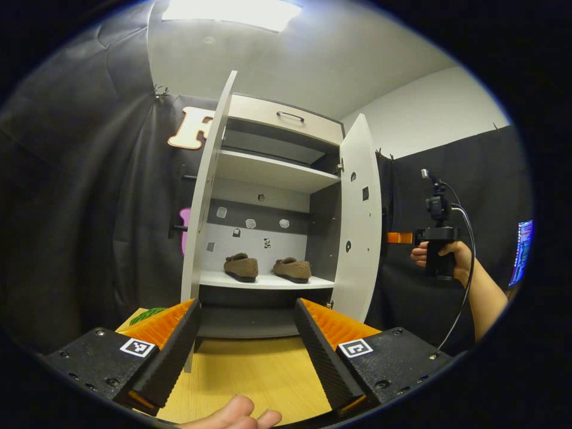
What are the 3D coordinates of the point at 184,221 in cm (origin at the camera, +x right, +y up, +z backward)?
(-45.5, -3.8, -76.9)

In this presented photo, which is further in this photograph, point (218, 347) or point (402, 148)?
point (402, 148)

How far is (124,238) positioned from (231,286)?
0.557 meters

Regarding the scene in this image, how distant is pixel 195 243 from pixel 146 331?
7.68 inches

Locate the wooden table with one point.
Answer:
(249,375)

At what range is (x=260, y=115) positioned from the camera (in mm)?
642

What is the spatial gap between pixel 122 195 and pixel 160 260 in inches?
15.23

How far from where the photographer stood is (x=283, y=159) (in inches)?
36.66

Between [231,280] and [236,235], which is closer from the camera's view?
[231,280]

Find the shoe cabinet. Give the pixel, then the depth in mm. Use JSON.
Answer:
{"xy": [272, 202], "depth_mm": 869}

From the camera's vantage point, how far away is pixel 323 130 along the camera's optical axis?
0.740 meters

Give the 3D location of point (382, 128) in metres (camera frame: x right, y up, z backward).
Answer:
(1.068, 1.005, -1.632)

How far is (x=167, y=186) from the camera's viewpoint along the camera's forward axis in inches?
29.49

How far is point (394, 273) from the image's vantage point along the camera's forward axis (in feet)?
3.144

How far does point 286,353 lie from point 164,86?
5.400 feet

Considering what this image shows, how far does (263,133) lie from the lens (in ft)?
2.316

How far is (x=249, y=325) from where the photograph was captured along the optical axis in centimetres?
55.9

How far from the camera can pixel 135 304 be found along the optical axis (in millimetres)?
603

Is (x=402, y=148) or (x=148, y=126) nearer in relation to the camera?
(x=148, y=126)
